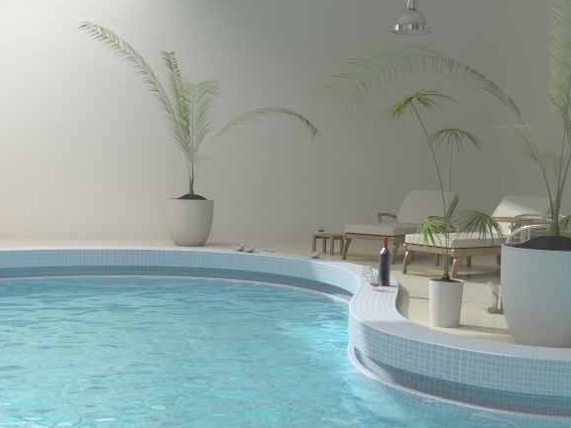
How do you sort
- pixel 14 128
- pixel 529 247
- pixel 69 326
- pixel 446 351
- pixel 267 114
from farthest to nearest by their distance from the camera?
pixel 267 114 → pixel 14 128 → pixel 69 326 → pixel 529 247 → pixel 446 351

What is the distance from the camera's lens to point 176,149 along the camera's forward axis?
13172 mm

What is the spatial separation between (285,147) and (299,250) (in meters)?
2.20

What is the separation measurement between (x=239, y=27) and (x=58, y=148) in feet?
10.6

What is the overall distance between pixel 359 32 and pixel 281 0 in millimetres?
1333

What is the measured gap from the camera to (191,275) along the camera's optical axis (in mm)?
10810

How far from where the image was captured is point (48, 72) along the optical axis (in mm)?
12611

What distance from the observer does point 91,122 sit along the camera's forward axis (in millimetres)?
12812

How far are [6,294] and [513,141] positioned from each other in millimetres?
8736

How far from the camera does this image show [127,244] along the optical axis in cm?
1221

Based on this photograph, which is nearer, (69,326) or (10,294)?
(69,326)

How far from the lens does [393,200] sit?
1417cm

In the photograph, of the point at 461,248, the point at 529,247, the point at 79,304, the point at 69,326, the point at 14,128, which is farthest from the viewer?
the point at 14,128

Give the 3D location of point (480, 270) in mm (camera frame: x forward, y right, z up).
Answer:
(10031, 2232, -654)

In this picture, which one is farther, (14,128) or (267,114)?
(267,114)

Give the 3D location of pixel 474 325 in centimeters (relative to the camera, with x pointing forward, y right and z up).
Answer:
(632, 137, -81)

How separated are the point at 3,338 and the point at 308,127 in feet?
25.6

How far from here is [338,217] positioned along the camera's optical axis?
13.9 meters

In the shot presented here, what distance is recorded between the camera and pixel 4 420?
4522mm

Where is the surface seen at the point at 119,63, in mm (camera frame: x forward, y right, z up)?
(12874, -2399, 2164)

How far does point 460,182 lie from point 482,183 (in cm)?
40

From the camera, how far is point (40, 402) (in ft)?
16.0

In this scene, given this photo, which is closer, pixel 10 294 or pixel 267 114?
pixel 10 294
